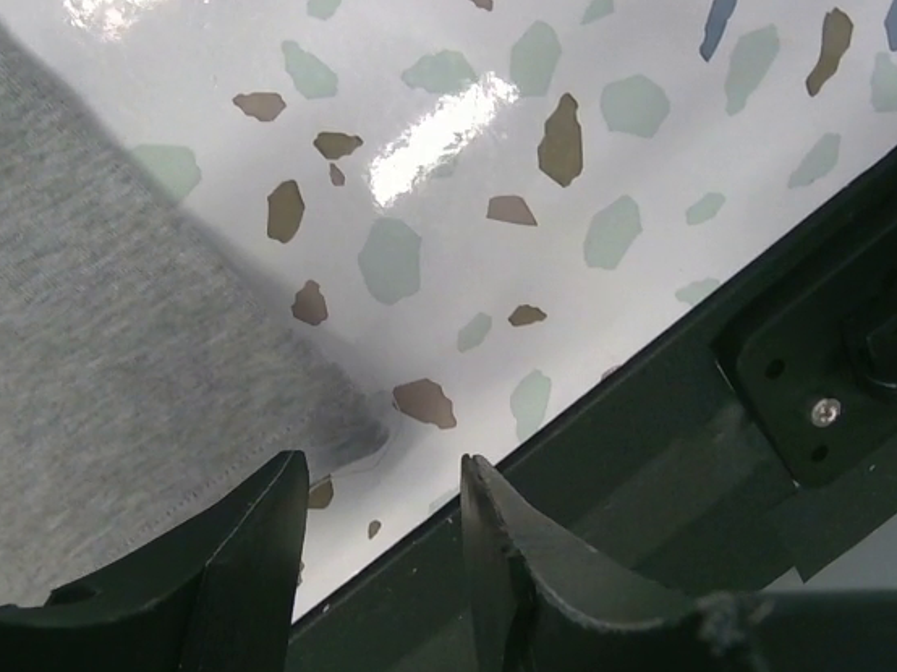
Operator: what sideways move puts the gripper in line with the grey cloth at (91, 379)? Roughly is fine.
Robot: Left by 7 cm.
